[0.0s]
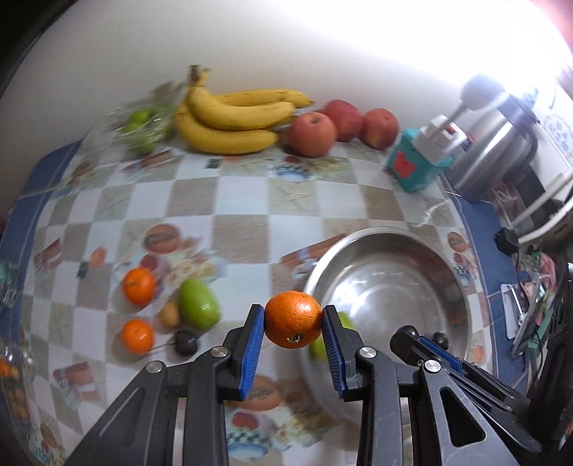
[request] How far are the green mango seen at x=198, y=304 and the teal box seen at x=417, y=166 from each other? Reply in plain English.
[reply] Measured point to point, the green mango seen at x=198, y=304 and the teal box seen at x=417, y=166 are 0.338 m apart.
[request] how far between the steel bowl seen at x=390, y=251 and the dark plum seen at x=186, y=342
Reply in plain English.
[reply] The 3D distance between the steel bowl seen at x=390, y=251 and the dark plum seen at x=186, y=342 comes to 0.245 m.
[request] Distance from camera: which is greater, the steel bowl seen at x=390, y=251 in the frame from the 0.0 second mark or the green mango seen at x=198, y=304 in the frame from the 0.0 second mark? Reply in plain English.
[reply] Depth comparison of the steel bowl seen at x=390, y=251 in the frame from the 0.0 second mark and the green mango seen at x=198, y=304 in the frame from the 0.0 second mark: the farther is the steel bowl.
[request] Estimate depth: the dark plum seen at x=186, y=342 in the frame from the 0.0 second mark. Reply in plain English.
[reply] The dark plum seen at x=186, y=342 in the frame from the 0.0 second mark sits 0.175 m from the camera.
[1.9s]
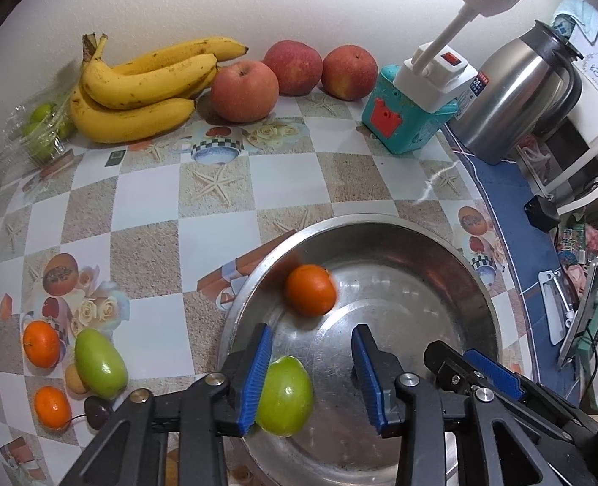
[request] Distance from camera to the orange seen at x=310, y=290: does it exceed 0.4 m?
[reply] No.
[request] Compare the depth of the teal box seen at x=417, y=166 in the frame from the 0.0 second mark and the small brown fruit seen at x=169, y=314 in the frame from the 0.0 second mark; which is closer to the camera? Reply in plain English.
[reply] Of the teal box seen at x=417, y=166 in the frame from the 0.0 second mark and the small brown fruit seen at x=169, y=314 in the frame from the 0.0 second mark, the lower depth value goes to the small brown fruit.
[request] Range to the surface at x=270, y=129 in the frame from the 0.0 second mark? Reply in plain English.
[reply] The surface at x=270, y=129 in the frame from the 0.0 second mark is at a depth of 0.293 m.
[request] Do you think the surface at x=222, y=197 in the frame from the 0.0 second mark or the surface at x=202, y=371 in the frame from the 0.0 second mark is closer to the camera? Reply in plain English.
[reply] Comparing the surface at x=222, y=197 in the frame from the 0.0 second mark with the surface at x=202, y=371 in the frame from the 0.0 second mark, the nearer to the camera is the surface at x=202, y=371 in the frame from the 0.0 second mark.
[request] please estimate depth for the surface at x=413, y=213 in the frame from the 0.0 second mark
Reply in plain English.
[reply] The distance from the camera to the surface at x=413, y=213 in the frame from the 0.0 second mark is 0.300 m.
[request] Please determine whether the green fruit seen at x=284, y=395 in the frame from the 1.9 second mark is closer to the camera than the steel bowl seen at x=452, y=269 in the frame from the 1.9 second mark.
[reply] Yes.
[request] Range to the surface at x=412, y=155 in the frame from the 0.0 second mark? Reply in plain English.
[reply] The camera is separated from the surface at x=412, y=155 in the frame from the 0.0 second mark by 0.273 m.
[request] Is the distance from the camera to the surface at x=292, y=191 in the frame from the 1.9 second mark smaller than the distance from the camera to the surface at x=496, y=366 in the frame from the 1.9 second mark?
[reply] No.
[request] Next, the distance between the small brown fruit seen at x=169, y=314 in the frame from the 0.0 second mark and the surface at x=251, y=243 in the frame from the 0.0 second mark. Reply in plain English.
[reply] The small brown fruit seen at x=169, y=314 in the frame from the 0.0 second mark and the surface at x=251, y=243 in the frame from the 0.0 second mark are 0.117 m apart.
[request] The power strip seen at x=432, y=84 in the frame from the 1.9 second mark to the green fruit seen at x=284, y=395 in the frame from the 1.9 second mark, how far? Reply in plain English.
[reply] The distance of the power strip seen at x=432, y=84 in the frame from the 1.9 second mark from the green fruit seen at x=284, y=395 in the frame from the 1.9 second mark is about 0.257 m.
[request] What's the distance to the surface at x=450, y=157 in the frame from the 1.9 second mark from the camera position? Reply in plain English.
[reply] From the look of it, the surface at x=450, y=157 in the frame from the 1.9 second mark is 0.299 m from the camera.
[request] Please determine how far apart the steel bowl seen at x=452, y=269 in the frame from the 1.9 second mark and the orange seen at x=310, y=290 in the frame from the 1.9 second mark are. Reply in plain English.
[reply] The steel bowl seen at x=452, y=269 in the frame from the 1.9 second mark and the orange seen at x=310, y=290 in the frame from the 1.9 second mark are 0.130 m apart.
